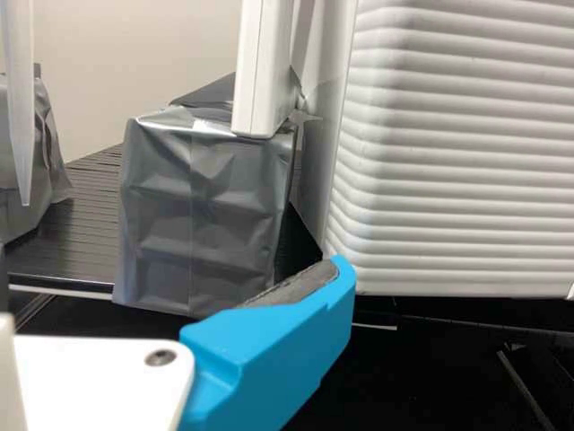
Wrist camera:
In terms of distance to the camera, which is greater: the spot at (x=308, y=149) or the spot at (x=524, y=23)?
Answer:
the spot at (x=308, y=149)
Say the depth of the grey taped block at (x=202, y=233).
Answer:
about 8.2 inches
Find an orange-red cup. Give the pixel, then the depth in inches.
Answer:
not found
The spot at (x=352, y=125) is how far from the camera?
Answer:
about 7.2 inches
